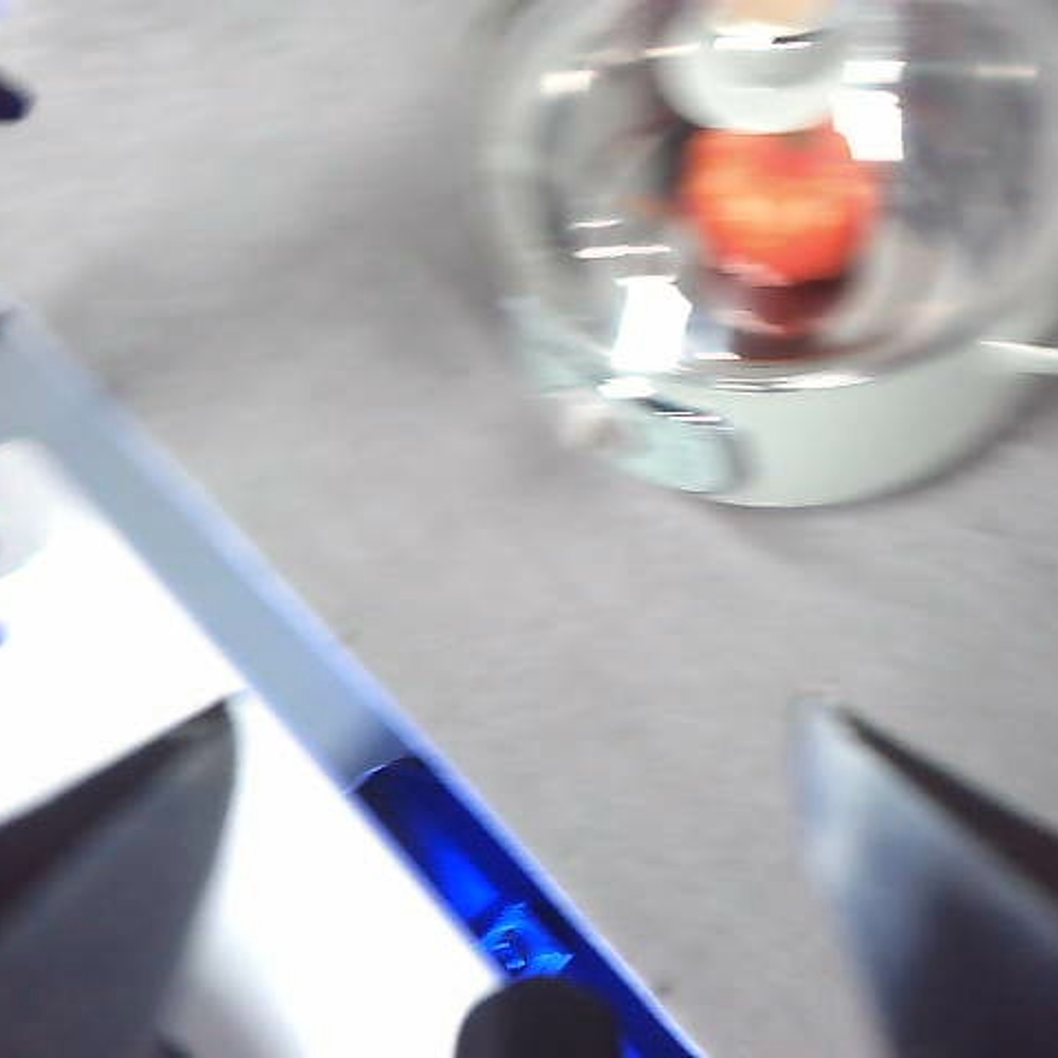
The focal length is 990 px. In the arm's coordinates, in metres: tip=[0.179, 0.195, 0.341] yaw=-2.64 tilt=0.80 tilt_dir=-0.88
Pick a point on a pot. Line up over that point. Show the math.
Pot: pixel (858, 422)
Where the gripper would land: (654, 884)
Gap right in the image: about 0.089 m
Gap up in the image: about 0.156 m
Image right, in the arm's axes = (cos(yaw), sin(yaw)) = (cos(-2.64), sin(-2.64)) = (-0.877, -0.481)
Image up, in the arm's axes = (-sin(yaw), cos(yaw)) = (0.481, -0.877)
Move = gap right * image right + gap up * image up = 0.089 * (-0.877, -0.481) + 0.156 * (0.481, -0.877) = (-0.003, -0.180) m
New position = tip + move = (0.179, 0.195) + (-0.003, -0.180) = (0.176, 0.015) m
Distance to move = sqrt((-0.003)^2 + (-0.180)^2) = 0.180 m
Lined up before moving (within 0.02 m)? 0.180 >= 0.02, so no
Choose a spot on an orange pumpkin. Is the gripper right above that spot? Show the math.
Orange pumpkin: pixel (774, 197)
Where the gripper would land: (654, 884)
Gap right in the image: about 0.068 m
Gap up in the image: about 0.261 m
Image right, in the arm's axes = (cos(yaw), sin(yaw)) = (cos(-2.64), sin(-2.64)) = (-0.877, -0.481)
Image up, in the arm's axes = (-sin(yaw), cos(yaw)) = (0.481, -0.877)
Move = gap right * image right + gap up * image up = 0.068 * (-0.877, -0.481) + 0.261 * (0.481, -0.877) = (0.066, -0.262) m
New position = tip + move = (0.179, 0.195) + (0.066, -0.262) = (0.245, -0.067) m
Distance to move = sqrt(0.066^2 + (-0.262)^2) = 0.270 m
Lined up (within 0.02 m)? 0.270 >= 0.02, so no
